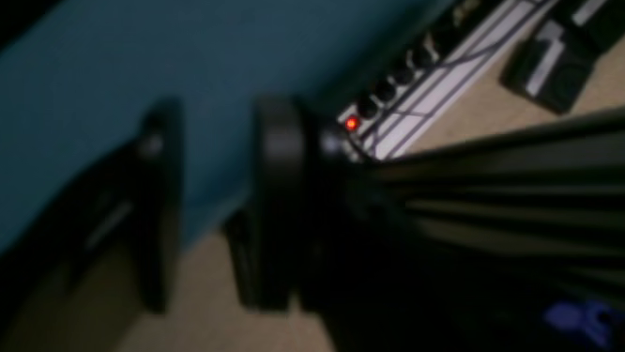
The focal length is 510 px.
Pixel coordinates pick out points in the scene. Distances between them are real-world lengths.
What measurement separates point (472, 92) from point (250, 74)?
934 millimetres

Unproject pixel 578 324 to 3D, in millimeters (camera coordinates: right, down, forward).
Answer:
(125, 71, 265)

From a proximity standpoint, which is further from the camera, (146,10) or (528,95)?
(528,95)

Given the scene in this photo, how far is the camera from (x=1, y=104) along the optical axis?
6.50 inches

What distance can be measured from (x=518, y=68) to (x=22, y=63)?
1.009m

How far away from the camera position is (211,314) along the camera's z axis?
928 mm

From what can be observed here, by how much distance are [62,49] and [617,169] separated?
0.625 ft

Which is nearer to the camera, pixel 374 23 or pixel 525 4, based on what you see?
pixel 374 23

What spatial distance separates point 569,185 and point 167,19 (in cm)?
15.6

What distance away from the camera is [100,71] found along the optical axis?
0.168 metres

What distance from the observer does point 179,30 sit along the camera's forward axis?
0.171m

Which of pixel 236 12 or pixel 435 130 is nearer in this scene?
pixel 236 12

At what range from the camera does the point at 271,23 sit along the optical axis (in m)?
0.174

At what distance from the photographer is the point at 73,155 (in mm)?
167

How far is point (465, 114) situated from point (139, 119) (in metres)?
0.943

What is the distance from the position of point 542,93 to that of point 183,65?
3.239 feet

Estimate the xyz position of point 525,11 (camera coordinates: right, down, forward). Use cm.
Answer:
(40.1, -31.5, 104.9)

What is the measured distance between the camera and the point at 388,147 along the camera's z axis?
1031 millimetres

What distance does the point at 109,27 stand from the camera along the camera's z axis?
16.9 centimetres

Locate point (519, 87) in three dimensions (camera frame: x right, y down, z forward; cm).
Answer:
(38.3, -16.7, 103.4)

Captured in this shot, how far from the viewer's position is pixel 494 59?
1045 mm
